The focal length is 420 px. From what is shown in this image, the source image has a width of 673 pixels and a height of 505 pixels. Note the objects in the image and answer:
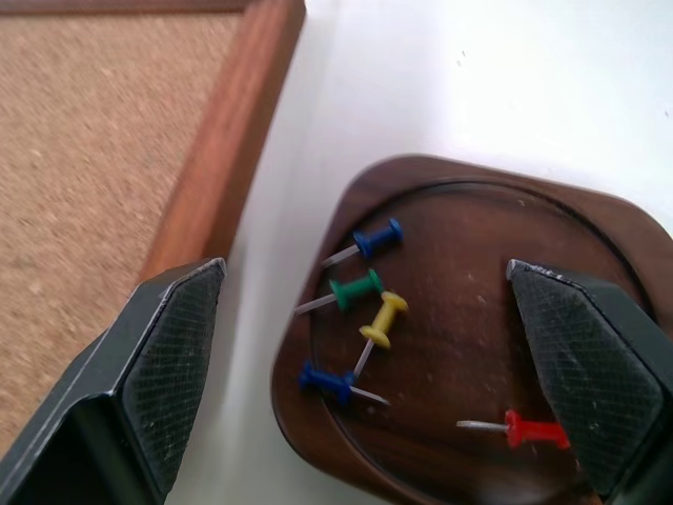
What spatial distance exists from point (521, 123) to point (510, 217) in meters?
0.043

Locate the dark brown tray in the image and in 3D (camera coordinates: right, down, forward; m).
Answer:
[463,174], at (0.040, -0.023, 0.124)

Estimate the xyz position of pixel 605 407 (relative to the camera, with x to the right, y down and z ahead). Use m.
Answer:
(0.045, 0.026, 0.067)

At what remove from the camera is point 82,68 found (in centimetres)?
17.4

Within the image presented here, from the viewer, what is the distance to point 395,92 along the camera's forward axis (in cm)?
15.3

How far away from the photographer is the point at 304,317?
0.112 m

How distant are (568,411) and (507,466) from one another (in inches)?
0.91

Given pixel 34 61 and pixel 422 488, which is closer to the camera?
pixel 422 488

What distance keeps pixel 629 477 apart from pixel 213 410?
0.301 ft

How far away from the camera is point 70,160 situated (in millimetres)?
150

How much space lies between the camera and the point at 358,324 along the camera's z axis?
110 millimetres

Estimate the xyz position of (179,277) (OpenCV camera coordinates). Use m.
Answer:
(-0.030, 0.005, 0.081)

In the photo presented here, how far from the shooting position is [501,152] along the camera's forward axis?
137 millimetres

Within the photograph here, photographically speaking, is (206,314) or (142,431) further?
(206,314)

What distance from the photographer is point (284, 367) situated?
0.351 ft

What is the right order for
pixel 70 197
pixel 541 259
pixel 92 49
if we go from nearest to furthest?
1. pixel 541 259
2. pixel 70 197
3. pixel 92 49

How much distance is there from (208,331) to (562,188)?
4.07 inches

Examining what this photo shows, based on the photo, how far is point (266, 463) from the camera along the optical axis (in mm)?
105
